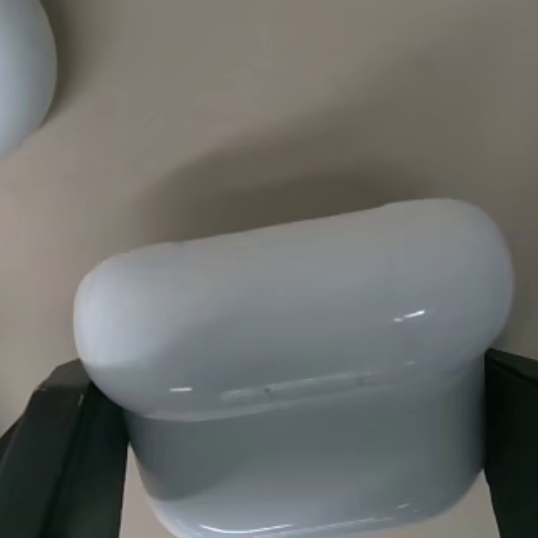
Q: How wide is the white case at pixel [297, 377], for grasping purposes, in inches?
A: 1.8 inches
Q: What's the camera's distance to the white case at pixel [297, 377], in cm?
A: 7.7 centimeters
